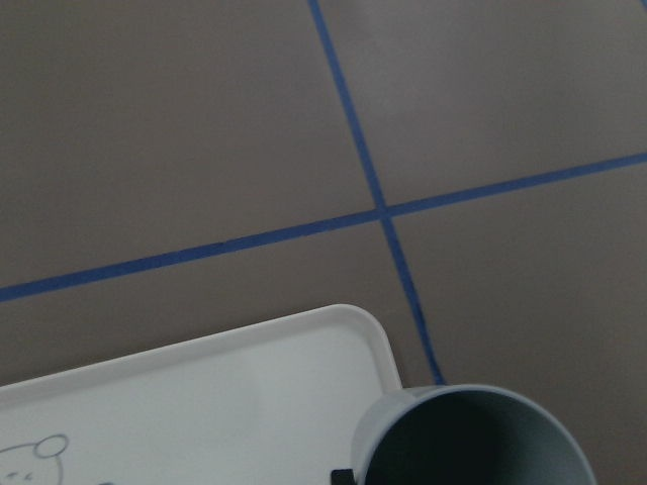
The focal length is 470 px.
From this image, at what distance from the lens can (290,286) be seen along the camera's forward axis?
358 millimetres

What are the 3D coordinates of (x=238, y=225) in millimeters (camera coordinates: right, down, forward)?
(-67, -15, 369)

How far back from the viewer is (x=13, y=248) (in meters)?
0.34

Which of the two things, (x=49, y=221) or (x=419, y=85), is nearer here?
(x=49, y=221)

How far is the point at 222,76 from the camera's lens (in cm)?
41.7

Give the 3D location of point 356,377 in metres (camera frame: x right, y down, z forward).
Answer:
(0.023, 0.096, 0.340)

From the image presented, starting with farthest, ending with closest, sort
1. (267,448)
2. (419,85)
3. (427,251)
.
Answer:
(419,85)
(427,251)
(267,448)

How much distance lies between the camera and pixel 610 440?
356 mm

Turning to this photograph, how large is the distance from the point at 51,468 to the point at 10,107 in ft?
0.90

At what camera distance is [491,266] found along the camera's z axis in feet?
1.29

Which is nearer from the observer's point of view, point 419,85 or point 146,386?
point 146,386

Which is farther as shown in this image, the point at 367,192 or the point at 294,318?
the point at 367,192

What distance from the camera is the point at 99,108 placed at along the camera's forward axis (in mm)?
387

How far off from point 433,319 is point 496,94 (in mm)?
242

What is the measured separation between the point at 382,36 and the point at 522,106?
15.3 centimetres

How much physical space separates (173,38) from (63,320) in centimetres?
26.2

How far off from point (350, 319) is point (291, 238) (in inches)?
3.10

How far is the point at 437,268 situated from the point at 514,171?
0.13 metres

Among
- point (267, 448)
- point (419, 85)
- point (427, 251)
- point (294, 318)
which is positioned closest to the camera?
point (267, 448)

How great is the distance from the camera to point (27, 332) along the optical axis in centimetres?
31.7

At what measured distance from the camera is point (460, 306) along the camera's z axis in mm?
375

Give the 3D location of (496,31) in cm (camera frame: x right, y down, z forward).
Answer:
(18.1, -22.4, 49.2)

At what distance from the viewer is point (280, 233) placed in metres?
0.37
